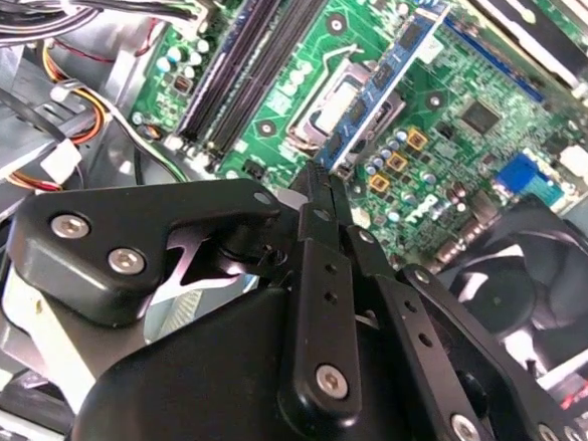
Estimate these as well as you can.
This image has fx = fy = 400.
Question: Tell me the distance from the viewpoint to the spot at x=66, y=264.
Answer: 68 mm

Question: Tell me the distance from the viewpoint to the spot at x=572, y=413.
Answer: 158 mm

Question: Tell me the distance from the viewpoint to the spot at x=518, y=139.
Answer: 252 mm

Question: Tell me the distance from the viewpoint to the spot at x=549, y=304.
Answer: 178 mm

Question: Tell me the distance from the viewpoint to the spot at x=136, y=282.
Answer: 71 mm

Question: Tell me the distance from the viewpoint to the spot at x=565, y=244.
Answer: 186 mm

